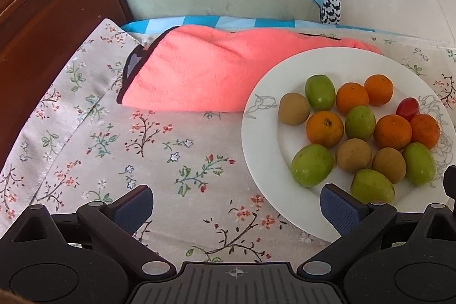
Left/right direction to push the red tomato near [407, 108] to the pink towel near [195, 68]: left.
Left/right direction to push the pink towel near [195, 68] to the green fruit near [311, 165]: right.
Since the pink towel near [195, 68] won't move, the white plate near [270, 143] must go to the left in the image to meet it.
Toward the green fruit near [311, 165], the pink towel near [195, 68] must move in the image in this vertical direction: down.
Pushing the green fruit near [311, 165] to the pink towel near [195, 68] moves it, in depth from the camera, farther
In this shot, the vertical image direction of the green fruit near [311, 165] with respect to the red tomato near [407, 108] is down.
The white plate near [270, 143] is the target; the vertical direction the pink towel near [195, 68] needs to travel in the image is down.
